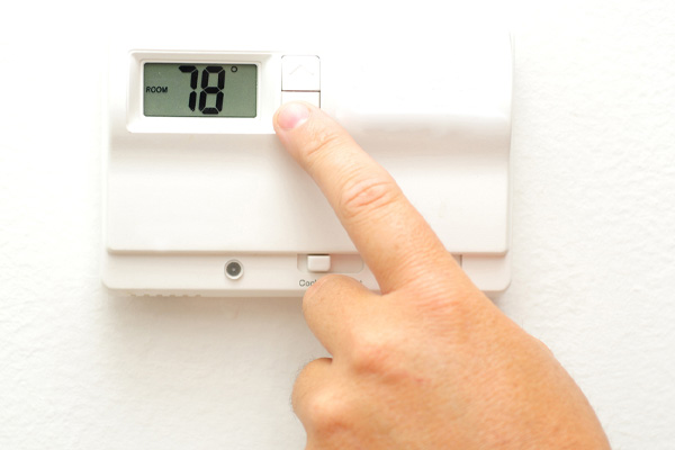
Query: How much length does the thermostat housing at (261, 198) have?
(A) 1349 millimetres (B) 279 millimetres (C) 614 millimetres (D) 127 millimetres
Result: (D)
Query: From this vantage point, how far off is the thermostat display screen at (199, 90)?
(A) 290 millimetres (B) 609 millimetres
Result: (A)
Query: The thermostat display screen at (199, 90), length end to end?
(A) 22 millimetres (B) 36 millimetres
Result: (B)
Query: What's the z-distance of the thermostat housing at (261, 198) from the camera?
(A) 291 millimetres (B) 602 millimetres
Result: (A)
